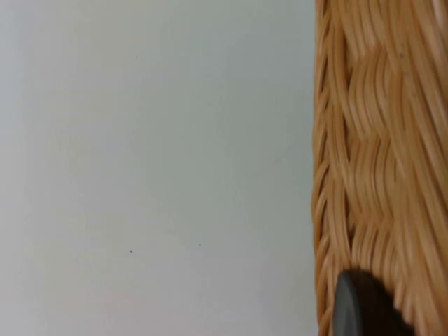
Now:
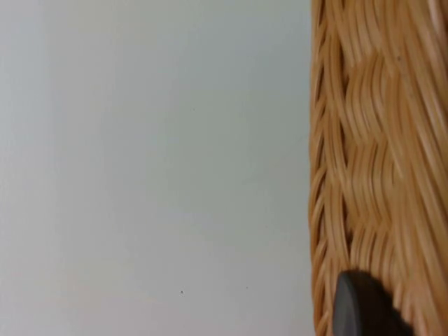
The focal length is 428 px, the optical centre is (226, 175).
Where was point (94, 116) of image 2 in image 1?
[28, 64]
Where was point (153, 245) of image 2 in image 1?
[101, 202]
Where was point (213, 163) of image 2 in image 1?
[164, 115]
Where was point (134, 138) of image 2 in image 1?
[74, 88]
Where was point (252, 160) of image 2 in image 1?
[205, 112]
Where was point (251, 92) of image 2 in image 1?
[203, 39]
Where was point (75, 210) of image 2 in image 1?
[12, 166]
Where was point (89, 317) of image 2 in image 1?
[33, 279]
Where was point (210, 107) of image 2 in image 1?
[158, 54]
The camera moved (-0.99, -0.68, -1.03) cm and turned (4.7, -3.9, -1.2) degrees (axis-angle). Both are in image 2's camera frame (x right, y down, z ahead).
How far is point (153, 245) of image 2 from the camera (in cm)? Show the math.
Same point in image 1: (101, 202)
Lens distortion: small
Without the rotation = (101, 202) rotated by (-4.7, 3.9, 1.2) degrees = (130, 234)
Shift in x = 130 - 153 = -23 px
Pixels from centre = 130 - 226 = -96 px
Depth = (focal length * move right - pixels from centre * move ahead) / shift = (428 * (-0.99) - (-96) * (-1.03)) / (-23) = (-423.72 - 98.88) / (-23) = -522.6 / (-23) = 22.7 cm
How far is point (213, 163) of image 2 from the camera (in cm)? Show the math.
Same point in image 1: (164, 115)
Lens distortion: small
Without the rotation = (164, 115) rotated by (-4.7, 3.9, 1.2) degrees = (195, 150)
Shift in x = 195 - 213 = -18 px
Pixels from centre = 195 - 226 = -31 px
Depth = (focal length * move right - pixels from centre * move ahead) / shift = (428 * (-0.99) - (-31) * (-1.03)) / (-18) = (-423.72 - 31.93) / (-18) = -455.65 / (-18) = 25.3 cm
